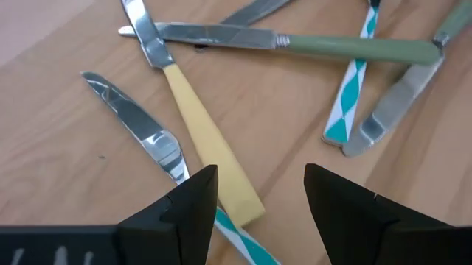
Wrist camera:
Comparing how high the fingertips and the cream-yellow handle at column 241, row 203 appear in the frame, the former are higher.
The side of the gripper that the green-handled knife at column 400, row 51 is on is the right.
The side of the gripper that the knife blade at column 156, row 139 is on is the left.
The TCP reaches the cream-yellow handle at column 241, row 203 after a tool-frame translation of 0.3 inches to the left, 0.9 inches down and 0.4 inches forward.
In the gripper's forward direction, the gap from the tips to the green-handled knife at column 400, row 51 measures 2.7 inches.
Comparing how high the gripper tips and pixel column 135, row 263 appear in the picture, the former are higher.
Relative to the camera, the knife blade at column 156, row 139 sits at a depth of 5.6 inches.
